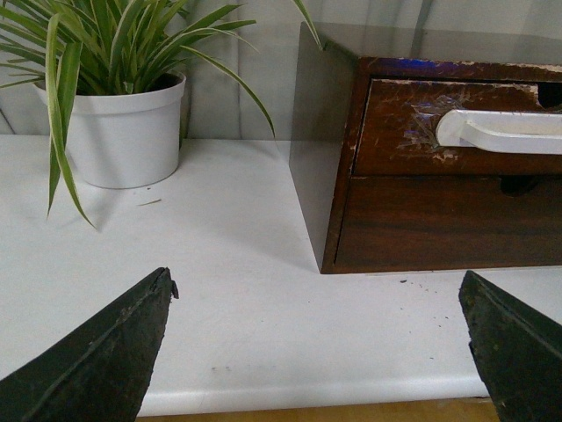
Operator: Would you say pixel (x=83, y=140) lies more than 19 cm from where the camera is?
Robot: Yes.
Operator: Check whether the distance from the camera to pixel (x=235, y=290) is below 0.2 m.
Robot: No.
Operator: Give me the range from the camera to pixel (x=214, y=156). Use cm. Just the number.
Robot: 59.3
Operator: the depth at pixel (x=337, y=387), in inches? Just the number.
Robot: 10.3
